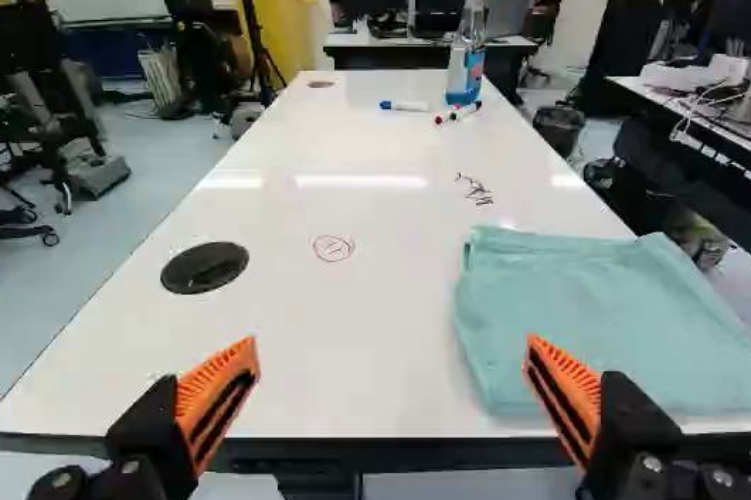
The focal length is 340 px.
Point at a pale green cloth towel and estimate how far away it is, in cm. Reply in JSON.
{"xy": [587, 316], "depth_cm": 28.9}
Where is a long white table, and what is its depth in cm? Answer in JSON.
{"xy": [333, 401], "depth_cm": 24.8}
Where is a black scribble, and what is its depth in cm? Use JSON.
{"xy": [473, 189], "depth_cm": 50.3}
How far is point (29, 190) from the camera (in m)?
2.111
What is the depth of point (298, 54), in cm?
429.7
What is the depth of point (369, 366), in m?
0.271
